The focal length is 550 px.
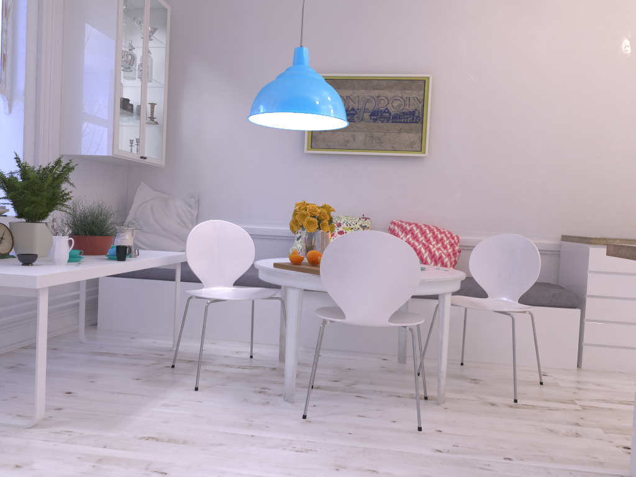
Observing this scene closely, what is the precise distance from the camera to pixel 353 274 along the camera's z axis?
235cm

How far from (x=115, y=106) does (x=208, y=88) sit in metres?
1.04

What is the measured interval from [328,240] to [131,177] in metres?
2.38

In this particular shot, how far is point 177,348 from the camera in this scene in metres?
3.09

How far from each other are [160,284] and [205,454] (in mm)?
2070

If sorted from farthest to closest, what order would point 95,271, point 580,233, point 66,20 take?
point 580,233
point 66,20
point 95,271

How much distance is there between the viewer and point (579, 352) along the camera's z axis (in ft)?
11.8

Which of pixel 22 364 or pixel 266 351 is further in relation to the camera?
pixel 266 351

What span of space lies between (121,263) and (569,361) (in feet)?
9.04

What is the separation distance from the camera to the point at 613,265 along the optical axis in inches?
137

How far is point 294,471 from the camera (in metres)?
1.92

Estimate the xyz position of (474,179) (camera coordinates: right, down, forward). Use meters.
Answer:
(1.21, -0.46, 4.27)

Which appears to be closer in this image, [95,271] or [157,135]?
[95,271]

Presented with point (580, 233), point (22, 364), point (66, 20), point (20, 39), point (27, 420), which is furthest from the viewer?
point (580, 233)

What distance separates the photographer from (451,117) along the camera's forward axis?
4281 millimetres

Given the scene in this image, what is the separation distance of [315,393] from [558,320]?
1716 mm

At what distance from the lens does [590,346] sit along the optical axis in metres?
3.53

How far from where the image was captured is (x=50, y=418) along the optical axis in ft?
7.49

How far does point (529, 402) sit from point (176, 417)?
5.71 ft

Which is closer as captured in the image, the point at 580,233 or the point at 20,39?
the point at 20,39

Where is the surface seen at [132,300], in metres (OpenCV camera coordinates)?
(-1.33, 0.45, 3.94)

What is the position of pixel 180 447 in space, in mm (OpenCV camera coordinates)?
(-516, 785, 2068)

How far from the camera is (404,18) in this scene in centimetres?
431
